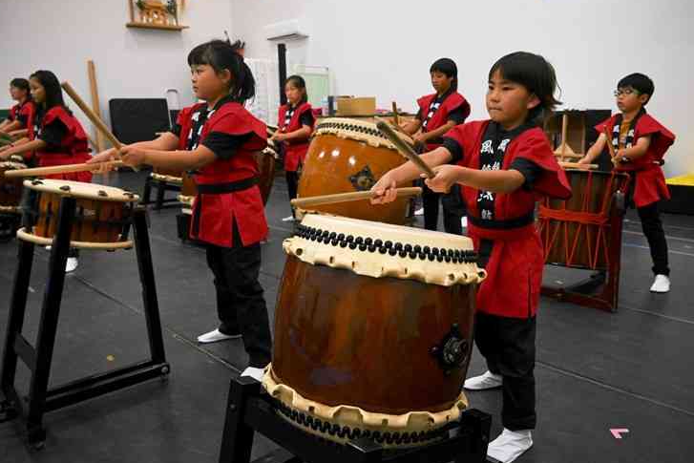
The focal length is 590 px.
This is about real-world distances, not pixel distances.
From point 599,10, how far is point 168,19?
7185 mm

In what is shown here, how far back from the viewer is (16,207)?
3961 mm

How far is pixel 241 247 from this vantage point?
2.03 metres

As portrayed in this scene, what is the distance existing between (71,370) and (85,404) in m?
0.31

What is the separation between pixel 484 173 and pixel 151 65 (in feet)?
32.0

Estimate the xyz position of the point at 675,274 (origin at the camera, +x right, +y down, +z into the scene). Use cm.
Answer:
(193, 25, 344)

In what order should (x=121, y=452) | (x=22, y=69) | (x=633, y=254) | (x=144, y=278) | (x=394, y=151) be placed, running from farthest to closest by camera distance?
(x=22, y=69) > (x=633, y=254) > (x=394, y=151) > (x=144, y=278) > (x=121, y=452)

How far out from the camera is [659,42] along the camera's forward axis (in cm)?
528

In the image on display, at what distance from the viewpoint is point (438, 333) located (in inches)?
42.9

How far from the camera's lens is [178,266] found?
12.2 ft

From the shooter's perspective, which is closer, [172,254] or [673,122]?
[172,254]

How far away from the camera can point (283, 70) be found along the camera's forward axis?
8.15 meters

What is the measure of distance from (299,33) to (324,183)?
6889 mm

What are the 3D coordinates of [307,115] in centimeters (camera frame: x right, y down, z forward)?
(-33, -97, 489)

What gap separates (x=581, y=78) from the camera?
586cm

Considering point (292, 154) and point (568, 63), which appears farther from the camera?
point (568, 63)

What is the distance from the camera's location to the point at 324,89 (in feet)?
28.3

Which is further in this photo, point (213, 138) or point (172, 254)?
point (172, 254)

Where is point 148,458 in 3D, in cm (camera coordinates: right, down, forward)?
(-56, 64, 166)

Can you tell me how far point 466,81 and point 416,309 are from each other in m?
6.25

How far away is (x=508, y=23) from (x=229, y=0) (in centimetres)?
618

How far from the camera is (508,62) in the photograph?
1520 mm

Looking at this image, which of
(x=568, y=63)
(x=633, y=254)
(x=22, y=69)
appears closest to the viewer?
(x=633, y=254)
